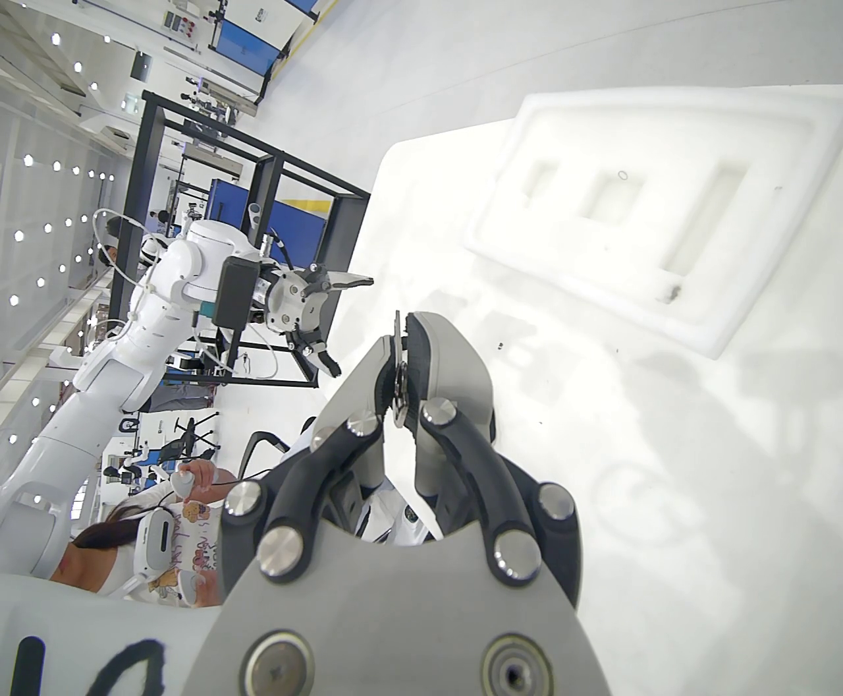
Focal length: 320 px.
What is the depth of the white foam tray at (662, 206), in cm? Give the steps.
Actual size ≈ 20.0 cm
Opposite edges: (601, 305), (698, 88)
Size in the image = √((698 − 601)² + (305 − 88)²) = 238 px
Distance = focal length × actual size / size in the image = 320 × 20.0 / 238 = 26.9 cm
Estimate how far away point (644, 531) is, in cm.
26.0
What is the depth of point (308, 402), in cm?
201.6
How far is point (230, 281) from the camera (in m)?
0.292
